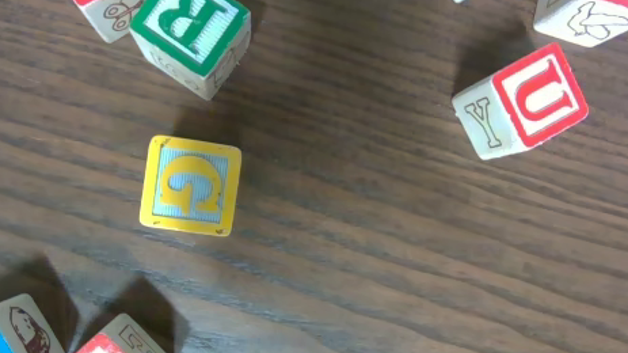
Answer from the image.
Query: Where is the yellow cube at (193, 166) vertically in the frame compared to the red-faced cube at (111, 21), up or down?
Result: down
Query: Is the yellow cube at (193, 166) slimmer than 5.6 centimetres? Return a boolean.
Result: true
